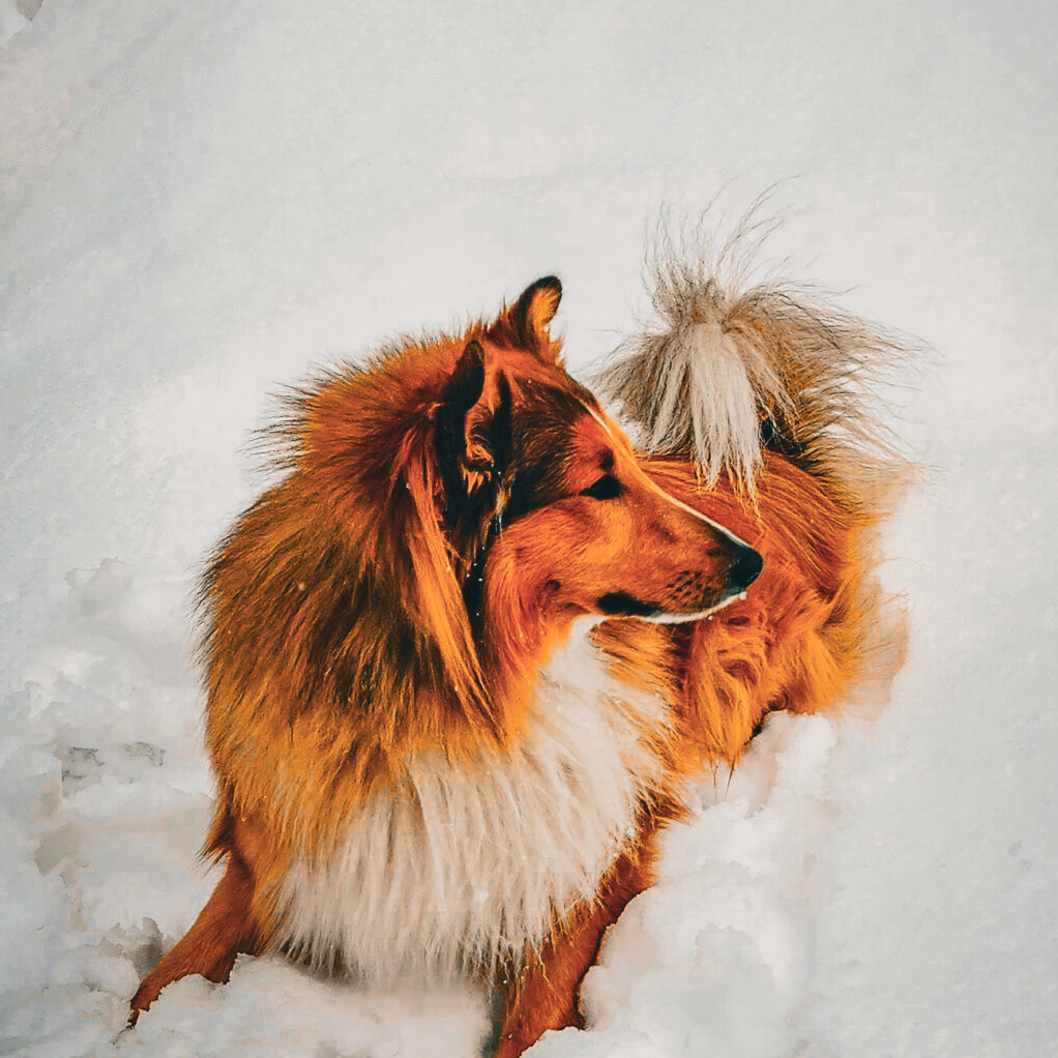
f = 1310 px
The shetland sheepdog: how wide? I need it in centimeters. Roughly 29.8 cm.
